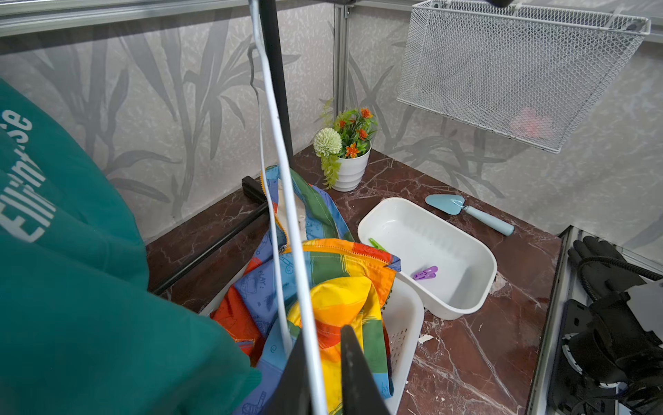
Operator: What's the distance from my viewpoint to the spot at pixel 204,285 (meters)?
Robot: 0.463 meters.
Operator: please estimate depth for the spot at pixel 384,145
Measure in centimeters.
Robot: 82.3 centimeters.
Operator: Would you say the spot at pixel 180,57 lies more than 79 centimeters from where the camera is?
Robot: Nope.
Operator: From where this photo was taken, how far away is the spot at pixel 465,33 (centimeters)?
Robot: 49.2 centimeters.
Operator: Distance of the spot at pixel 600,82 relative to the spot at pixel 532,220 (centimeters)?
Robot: 34.0 centimeters.
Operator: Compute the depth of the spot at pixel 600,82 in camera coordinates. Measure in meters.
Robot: 0.387 meters.
